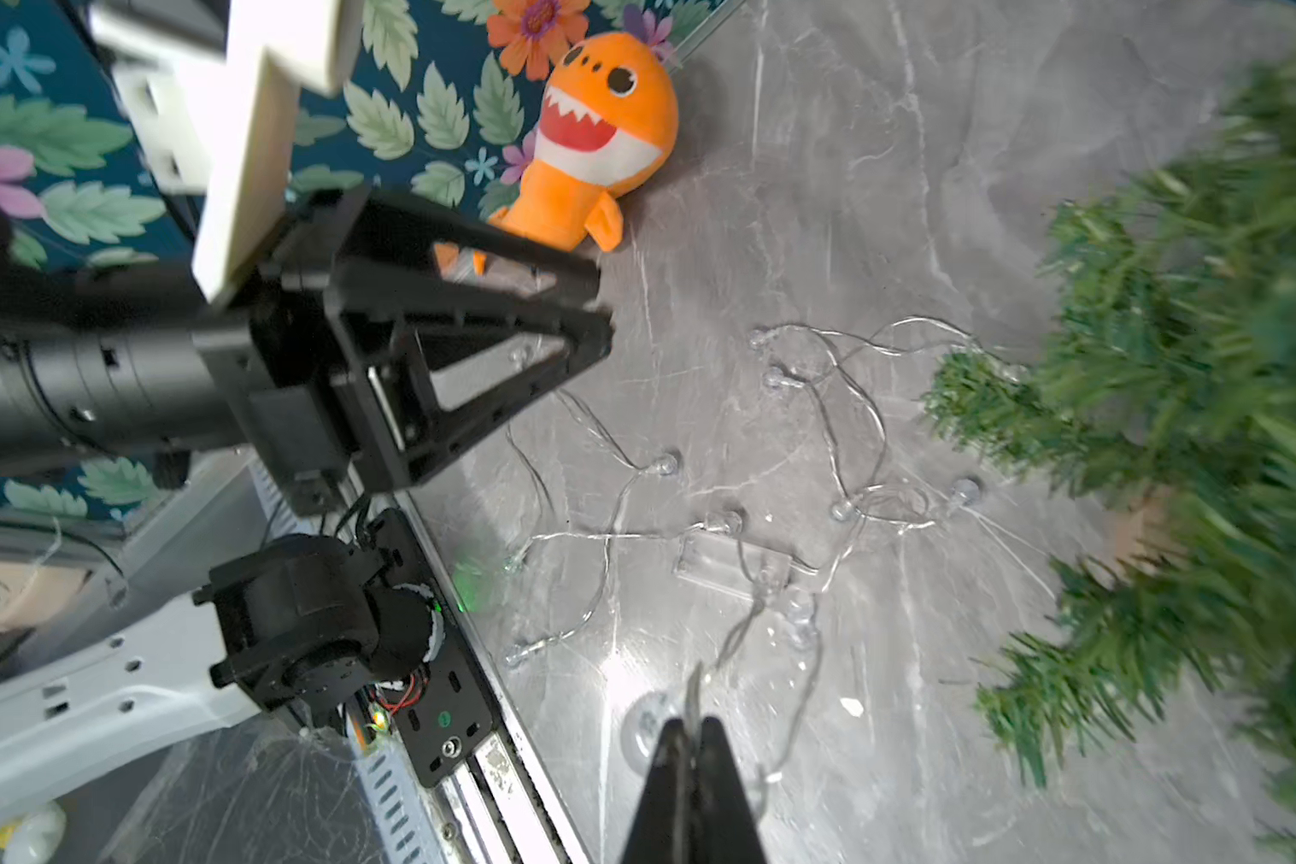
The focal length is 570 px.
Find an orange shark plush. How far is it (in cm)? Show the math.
Pixel: (608, 127)
Edges: (540, 120), (656, 169)
Span in the image = sqrt((656 - 540)^2 + (169 - 120)^2) = 126 px
Actual span: about 9.9 cm
Distance = focal length * actual span / span in the image = 570 * 9.9 / 126 = 44.8 cm
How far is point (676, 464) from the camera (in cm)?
43.9
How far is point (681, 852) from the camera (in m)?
0.07
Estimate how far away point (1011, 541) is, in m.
0.36
